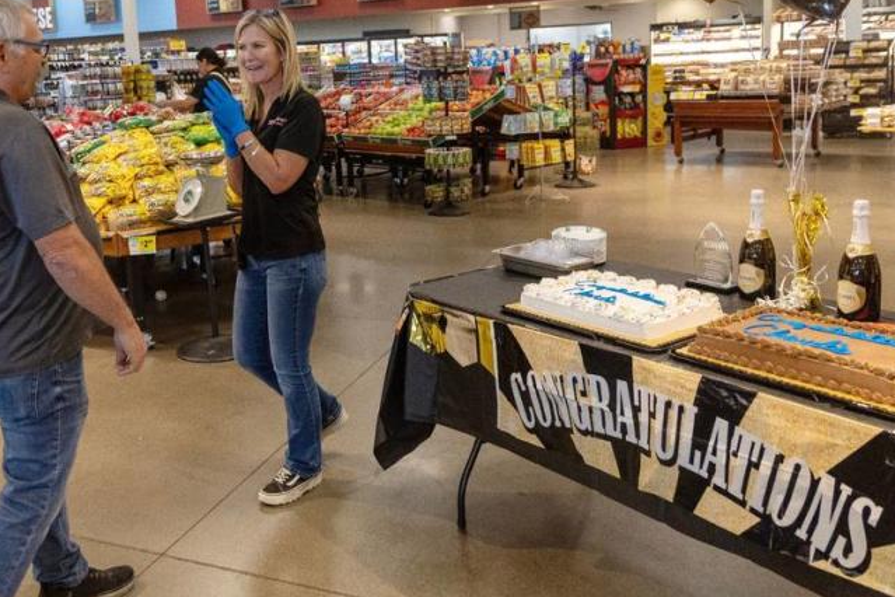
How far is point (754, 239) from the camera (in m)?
2.531
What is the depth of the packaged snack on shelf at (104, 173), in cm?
549.2
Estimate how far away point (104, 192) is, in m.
5.430
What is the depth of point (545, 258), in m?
3.012
